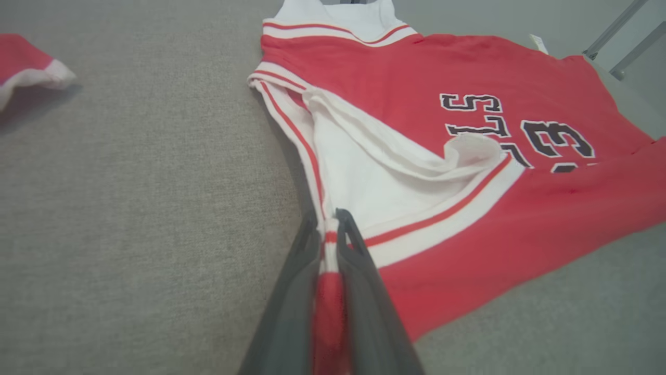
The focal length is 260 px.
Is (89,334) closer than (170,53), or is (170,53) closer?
(89,334)

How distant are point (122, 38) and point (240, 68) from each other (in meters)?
0.092

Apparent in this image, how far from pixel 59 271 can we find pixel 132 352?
0.156 feet

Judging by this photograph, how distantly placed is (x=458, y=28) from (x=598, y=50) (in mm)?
1026

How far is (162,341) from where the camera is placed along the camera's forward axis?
98mm

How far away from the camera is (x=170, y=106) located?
15.2 centimetres

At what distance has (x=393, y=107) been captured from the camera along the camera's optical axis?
194mm

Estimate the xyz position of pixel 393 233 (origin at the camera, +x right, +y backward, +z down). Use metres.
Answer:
(0.031, -0.132, 0.018)

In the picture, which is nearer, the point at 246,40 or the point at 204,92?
the point at 204,92

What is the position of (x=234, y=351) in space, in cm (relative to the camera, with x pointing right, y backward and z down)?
(-4.1, -10.3, 6.3)

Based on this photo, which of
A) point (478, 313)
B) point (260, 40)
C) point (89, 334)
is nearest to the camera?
point (89, 334)

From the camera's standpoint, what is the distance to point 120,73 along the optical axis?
0.159 metres

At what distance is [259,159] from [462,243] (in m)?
0.123

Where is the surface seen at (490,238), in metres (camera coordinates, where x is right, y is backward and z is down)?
(0.091, -0.147, 0.024)

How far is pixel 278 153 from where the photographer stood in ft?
0.492

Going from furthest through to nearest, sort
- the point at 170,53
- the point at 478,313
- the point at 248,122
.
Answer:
1. the point at 170,53
2. the point at 248,122
3. the point at 478,313

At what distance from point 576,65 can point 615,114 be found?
0.293 feet

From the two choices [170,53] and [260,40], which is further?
[260,40]

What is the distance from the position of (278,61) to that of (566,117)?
0.280 metres

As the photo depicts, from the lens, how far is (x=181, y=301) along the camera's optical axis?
106mm

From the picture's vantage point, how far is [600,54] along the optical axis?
0.885 metres

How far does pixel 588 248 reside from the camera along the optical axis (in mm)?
168

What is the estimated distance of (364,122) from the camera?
160mm
